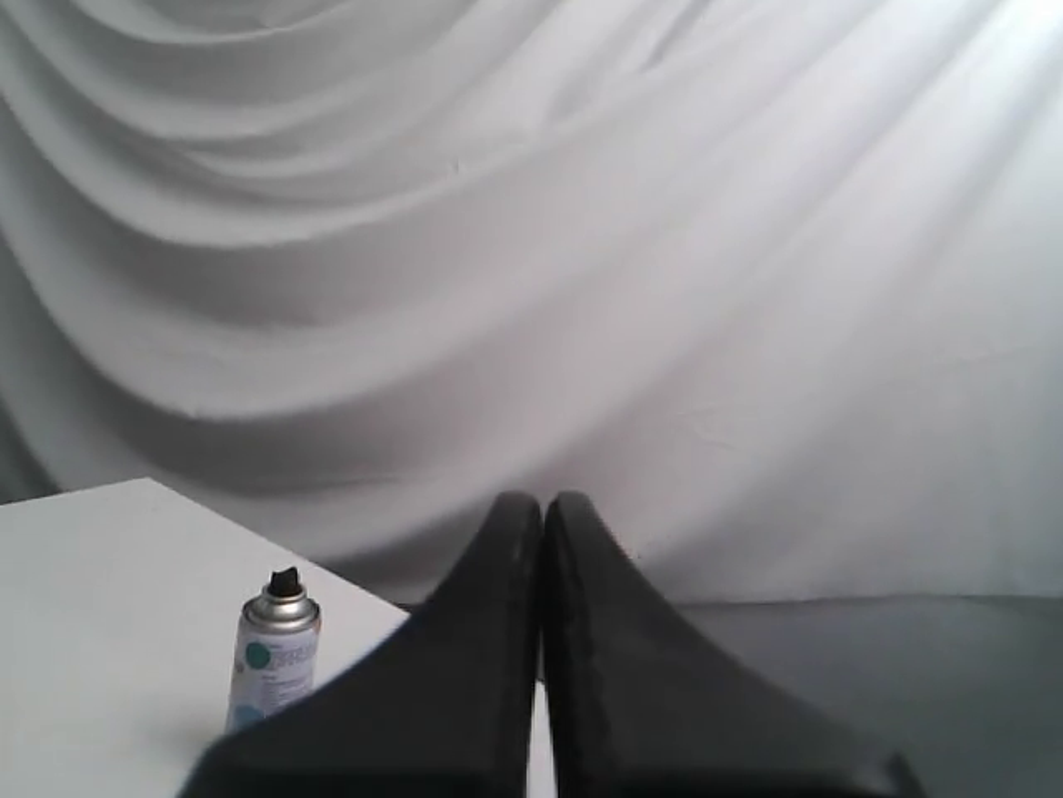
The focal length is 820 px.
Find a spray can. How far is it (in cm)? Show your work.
Location: (278, 630)
Edges: (237, 646), (314, 655)
Size in the image = √((314 − 237)² + (655 − 646)²) = 78 px
Real size ≈ 5.4 cm
Depth = focal length × real size ÷ size in the image = 820 × 5.4 ÷ 78 = 56.8 cm
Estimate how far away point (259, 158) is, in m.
1.194
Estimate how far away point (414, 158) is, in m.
1.071
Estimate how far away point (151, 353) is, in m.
1.368
